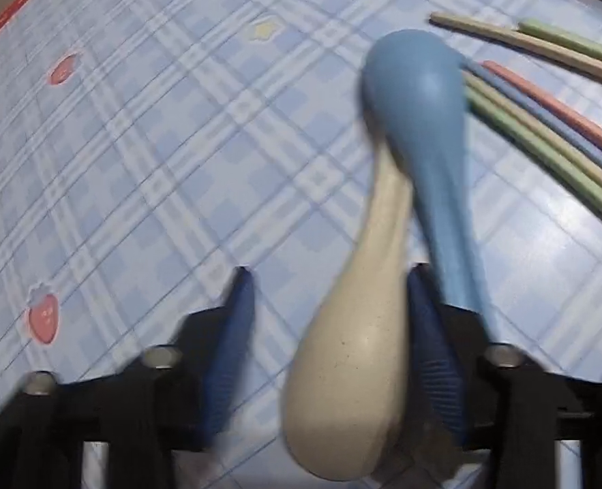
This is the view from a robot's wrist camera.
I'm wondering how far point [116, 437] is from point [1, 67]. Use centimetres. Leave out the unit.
35.6

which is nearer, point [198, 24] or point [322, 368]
point [322, 368]

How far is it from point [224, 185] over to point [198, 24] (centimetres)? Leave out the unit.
10.4

